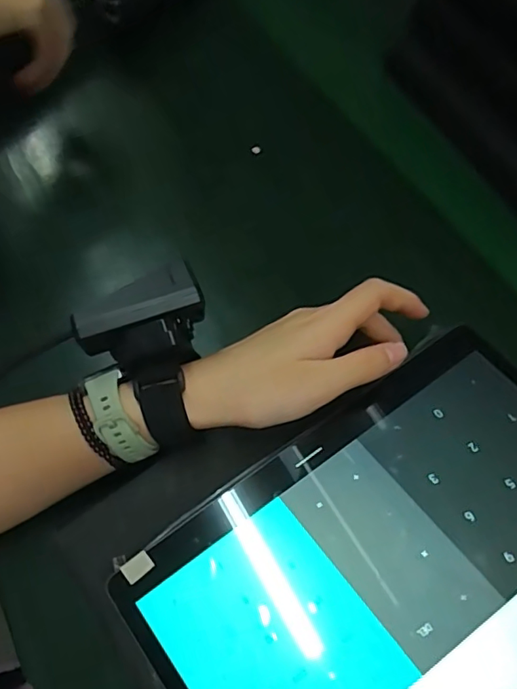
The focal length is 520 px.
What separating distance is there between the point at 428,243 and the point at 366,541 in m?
0.359

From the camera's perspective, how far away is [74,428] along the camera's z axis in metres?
0.270

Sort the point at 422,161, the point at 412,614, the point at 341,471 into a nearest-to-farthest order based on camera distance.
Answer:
the point at 412,614, the point at 341,471, the point at 422,161

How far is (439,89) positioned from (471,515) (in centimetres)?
39.3

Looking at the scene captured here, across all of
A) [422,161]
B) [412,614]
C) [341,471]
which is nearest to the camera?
[412,614]

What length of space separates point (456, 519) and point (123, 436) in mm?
178

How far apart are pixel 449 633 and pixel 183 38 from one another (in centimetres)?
60.2

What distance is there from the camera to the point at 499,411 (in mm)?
300

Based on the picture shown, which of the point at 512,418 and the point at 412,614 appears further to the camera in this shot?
the point at 512,418

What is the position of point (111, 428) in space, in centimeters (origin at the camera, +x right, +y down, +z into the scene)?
(-7.8, 4.5, 26.7)

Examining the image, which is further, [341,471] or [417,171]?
[417,171]

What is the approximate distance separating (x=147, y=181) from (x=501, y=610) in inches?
17.19

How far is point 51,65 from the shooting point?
1.441ft

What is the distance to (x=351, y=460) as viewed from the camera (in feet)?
0.929

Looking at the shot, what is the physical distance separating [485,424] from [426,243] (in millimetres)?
288

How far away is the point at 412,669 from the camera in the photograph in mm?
230

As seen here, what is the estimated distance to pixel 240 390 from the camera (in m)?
0.271

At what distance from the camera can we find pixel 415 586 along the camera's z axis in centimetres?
25.0

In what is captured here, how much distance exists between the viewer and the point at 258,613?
242mm

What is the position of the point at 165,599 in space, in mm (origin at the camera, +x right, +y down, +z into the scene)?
(-46, 128, 244)

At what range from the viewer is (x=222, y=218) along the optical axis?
1.718ft

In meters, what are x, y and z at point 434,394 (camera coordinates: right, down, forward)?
(0.098, 0.031, 0.304)

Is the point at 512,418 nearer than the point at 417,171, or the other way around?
the point at 512,418
